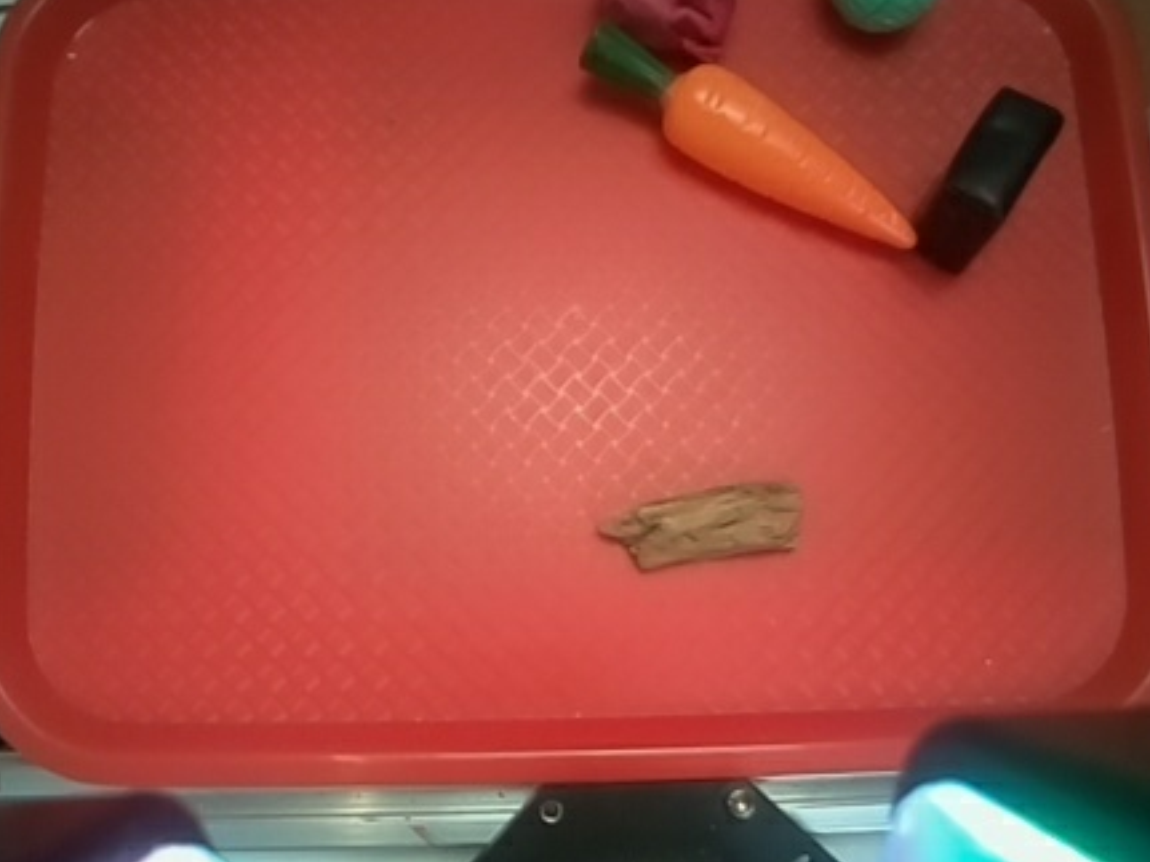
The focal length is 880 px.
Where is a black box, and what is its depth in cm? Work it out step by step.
Position in the image: (991, 177)
Opposite edges: (934, 261), (1034, 100)
Size in pixels = √((1034 - 934)² + (261 - 100)²) = 190 px
Physical size ≈ 5.6 cm
Distance from the camera = focal length × physical size / size in pixels = 880 × 5.6 / 190 = 25.9 cm
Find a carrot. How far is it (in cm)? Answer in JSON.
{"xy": [772, 153], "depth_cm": 28.5}
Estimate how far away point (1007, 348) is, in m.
0.30
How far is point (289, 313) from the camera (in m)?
0.30
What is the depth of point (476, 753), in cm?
27.2
